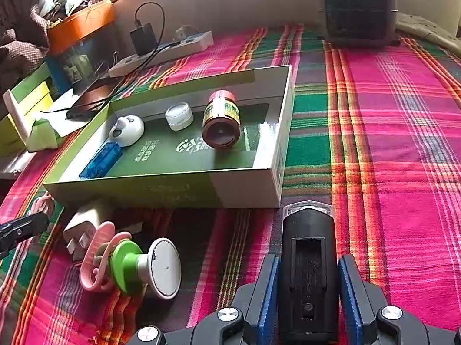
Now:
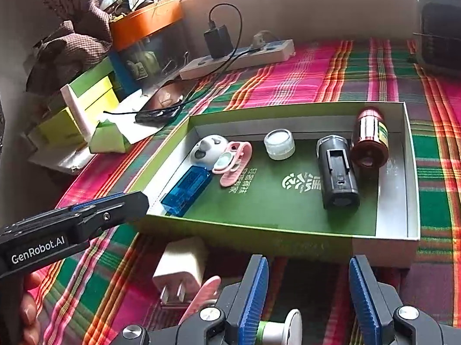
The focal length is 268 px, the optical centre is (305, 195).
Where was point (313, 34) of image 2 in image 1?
[232, 25]
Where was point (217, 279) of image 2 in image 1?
[110, 224]
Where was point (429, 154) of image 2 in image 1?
[317, 108]
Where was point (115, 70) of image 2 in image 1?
[52, 74]
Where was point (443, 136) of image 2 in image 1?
[335, 92]
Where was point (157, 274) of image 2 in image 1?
[66, 228]
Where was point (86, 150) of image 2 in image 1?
[26, 153]
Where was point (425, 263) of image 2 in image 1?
[300, 196]
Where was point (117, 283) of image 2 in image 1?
[44, 256]
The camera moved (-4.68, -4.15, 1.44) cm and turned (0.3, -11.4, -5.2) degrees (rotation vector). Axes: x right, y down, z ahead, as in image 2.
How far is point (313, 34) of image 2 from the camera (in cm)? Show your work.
Same point in image 1: (232, 25)
Lens distortion: too large to triangulate
Depth by eye ~ 53.6 cm
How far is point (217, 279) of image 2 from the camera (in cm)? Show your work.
Same point in image 1: (110, 224)
Lens distortion: too large to triangulate
Depth by eye ~ 15.1 cm
